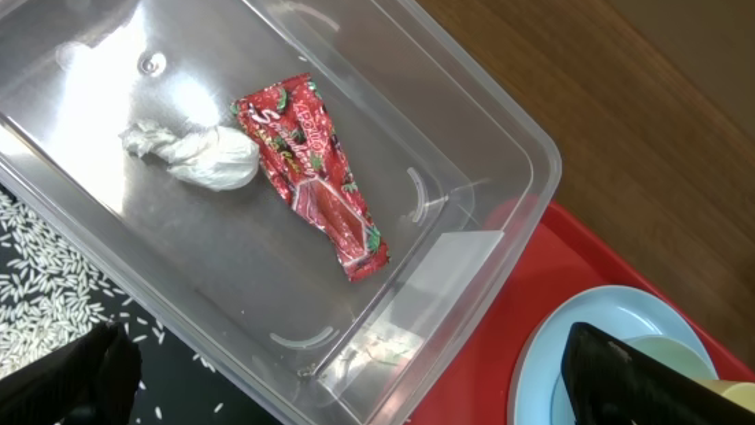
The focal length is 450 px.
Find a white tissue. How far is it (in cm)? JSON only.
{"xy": [211, 158], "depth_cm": 24.5}
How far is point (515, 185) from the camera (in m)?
0.25
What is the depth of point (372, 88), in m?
0.31
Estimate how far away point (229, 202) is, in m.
0.28
